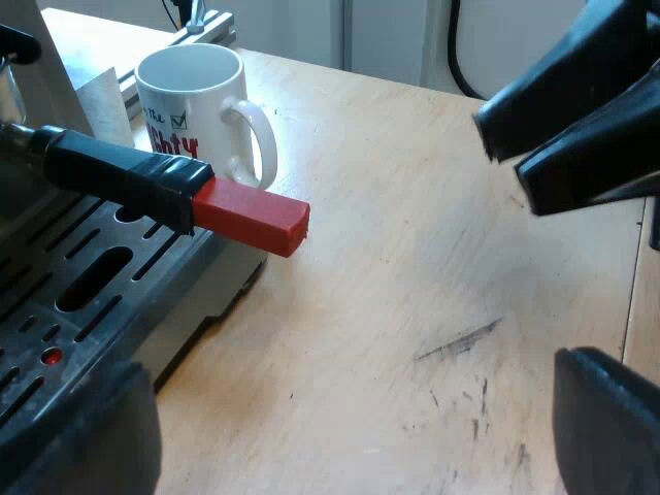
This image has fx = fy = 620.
<question>depth of the drip tray at (72, 273)
[1] 20cm
[2] 36cm</question>
<answer>[2] 36cm</answer>
<question>For the surface at (104, 430) and the white mug at (196, 108), whose distance to the camera is larger?
[1] the surface at (104, 430)
[2] the white mug at (196, 108)</question>
<answer>[2] the white mug at (196, 108)</answer>
<question>How far away from the viewer does the surface at (548, 208) sit?
[1] 52cm
[2] 34cm
[3] 22cm</question>
<answer>[3] 22cm</answer>
<question>How far from the camera would you say the surface at (9, 45) is?
[1] 14cm
[2] 29cm</question>
<answer>[2] 29cm</answer>
